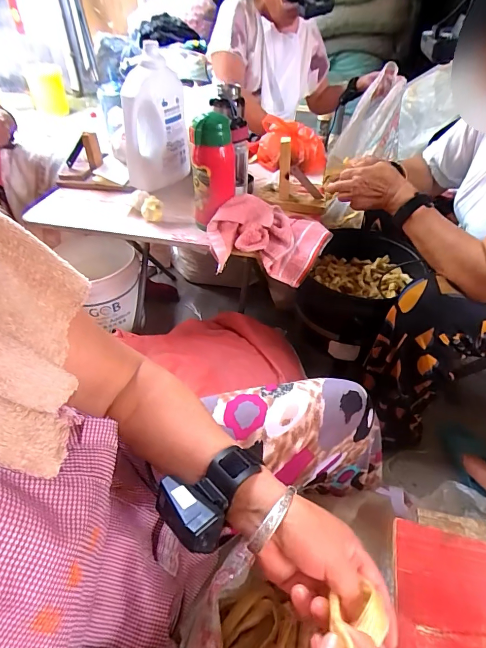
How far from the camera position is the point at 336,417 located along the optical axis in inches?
19.09

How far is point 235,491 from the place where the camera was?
325 millimetres

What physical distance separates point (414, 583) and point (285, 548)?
14.6 centimetres

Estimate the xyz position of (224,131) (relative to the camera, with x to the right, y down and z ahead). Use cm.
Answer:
(-3.3, -33.4, 65.9)

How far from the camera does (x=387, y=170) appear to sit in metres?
0.693

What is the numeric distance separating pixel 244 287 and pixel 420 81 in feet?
6.390

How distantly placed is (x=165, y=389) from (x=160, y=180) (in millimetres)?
627

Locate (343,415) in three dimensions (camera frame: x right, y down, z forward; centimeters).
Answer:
(12.9, 11.8, 48.6)

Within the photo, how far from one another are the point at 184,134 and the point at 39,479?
81.5 cm

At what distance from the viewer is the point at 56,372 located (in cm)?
25.3

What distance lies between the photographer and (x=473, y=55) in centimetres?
191.2

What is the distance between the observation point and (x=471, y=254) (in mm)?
619

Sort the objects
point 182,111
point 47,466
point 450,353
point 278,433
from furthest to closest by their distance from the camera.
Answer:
point 182,111, point 450,353, point 278,433, point 47,466

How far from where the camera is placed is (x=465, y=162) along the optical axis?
0.846m

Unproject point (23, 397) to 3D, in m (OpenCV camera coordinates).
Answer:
(-0.137, 0.046, 0.236)

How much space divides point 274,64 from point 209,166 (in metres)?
0.849

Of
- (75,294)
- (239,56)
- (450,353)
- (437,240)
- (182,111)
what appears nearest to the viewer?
(75,294)

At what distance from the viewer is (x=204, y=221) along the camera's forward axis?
2.456 ft

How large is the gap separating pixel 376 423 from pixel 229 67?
47.91 inches

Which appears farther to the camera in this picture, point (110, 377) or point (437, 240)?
point (437, 240)

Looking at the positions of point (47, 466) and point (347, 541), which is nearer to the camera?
point (47, 466)

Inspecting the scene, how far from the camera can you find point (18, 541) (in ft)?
0.668

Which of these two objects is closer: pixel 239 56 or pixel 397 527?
pixel 397 527
